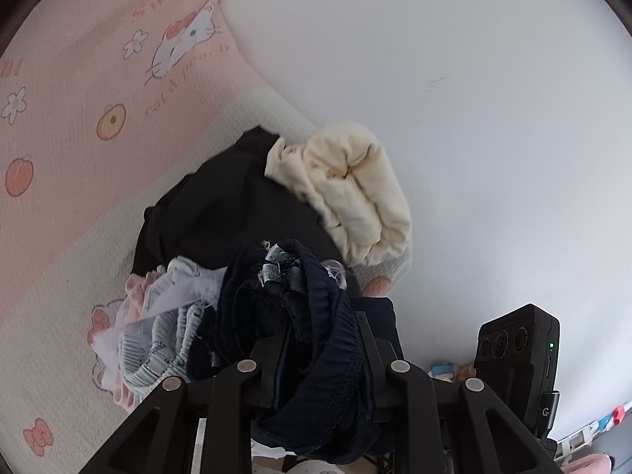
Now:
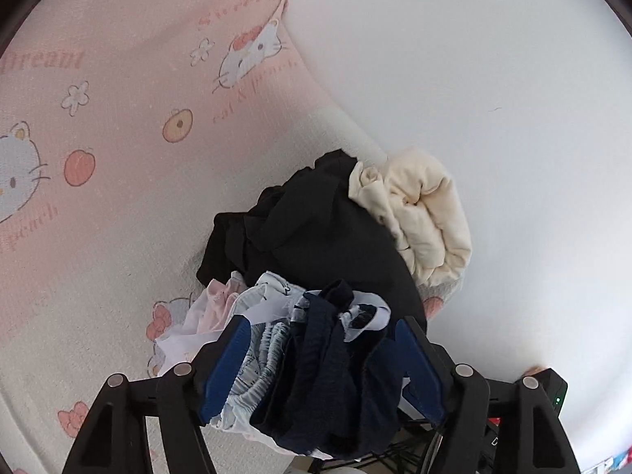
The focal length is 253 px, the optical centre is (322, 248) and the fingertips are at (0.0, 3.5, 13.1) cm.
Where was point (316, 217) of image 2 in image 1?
[223, 198]
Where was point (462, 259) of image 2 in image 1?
[401, 234]
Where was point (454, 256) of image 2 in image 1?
[392, 231]
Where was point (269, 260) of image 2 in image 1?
[181, 249]
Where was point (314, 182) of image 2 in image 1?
[223, 161]
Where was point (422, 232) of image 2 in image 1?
[350, 206]
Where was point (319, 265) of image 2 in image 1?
[232, 249]
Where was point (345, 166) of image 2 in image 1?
[264, 143]
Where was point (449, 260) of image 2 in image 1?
[387, 235]
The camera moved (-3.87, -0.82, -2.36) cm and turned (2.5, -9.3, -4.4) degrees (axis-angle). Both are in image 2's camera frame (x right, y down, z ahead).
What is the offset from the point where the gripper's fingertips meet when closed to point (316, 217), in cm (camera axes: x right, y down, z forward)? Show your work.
In image 1: (223, 198)
Lens distortion: too large to triangulate
Estimated depth ≈ 21.5 cm
Right of the camera = (x - centre x) * depth / focal length = (316 - 322) * 21.5 / 253 = -0.5 cm
Down from the camera = (y - centre y) * depth / focal length = (217 - 248) * 21.5 / 253 = -2.6 cm
From the fingertips = (right, down, depth) - fingertips = (-0.5, -2.6, 21.5) - (0.0, 3.5, 13.1) = (-0.5, -6.1, 8.4) cm
Between the fingers? no
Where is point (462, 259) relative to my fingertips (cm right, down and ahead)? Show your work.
In image 1: (401, 234)
Lens distortion: too large to triangulate
Estimated depth ≈ 27.0 cm
Right of the camera ≈ 16.8 cm
Down from the camera ≈ 1.3 cm
From the fingertips = (right, down, depth) - fingertips = (16.8, 1.3, 27.0) - (0.0, 3.5, 13.1) = (16.8, -2.2, 13.9) cm
Between the fingers? no
